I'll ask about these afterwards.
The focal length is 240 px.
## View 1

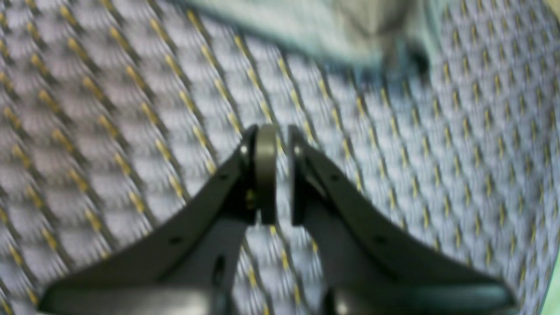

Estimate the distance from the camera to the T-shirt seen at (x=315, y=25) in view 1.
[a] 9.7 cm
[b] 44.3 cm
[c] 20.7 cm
c

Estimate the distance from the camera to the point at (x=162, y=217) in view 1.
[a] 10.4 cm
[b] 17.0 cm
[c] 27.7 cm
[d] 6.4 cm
b

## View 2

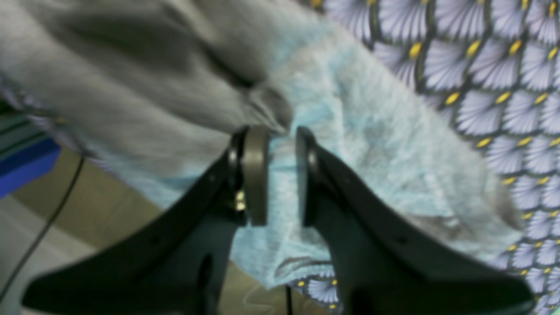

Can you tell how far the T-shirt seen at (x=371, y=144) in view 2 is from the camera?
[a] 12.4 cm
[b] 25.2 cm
a

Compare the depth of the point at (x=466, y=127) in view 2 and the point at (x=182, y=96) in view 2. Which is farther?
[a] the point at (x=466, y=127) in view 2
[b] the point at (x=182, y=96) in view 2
a

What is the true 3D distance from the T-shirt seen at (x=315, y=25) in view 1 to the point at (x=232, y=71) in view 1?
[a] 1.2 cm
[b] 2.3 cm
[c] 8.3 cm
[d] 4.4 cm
c

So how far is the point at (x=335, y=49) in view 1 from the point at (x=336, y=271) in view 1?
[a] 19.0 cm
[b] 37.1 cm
a

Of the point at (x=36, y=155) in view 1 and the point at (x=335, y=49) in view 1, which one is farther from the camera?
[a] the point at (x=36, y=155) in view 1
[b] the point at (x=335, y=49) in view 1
b

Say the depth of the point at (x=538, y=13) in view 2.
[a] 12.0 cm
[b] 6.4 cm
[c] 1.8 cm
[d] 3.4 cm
a

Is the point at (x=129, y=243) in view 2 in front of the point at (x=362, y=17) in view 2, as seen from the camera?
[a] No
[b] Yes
b

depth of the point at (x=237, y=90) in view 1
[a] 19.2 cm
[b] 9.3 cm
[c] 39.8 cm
a

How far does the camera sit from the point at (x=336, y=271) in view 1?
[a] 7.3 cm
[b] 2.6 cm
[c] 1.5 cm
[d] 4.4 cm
a

